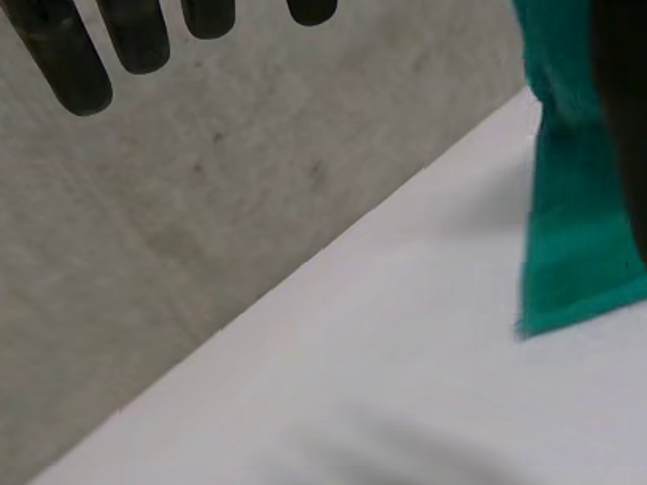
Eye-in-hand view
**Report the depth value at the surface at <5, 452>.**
569 mm.

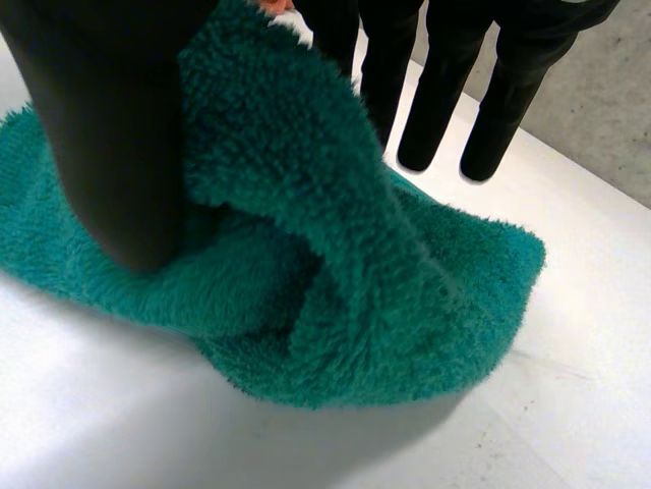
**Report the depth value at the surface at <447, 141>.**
423 mm.

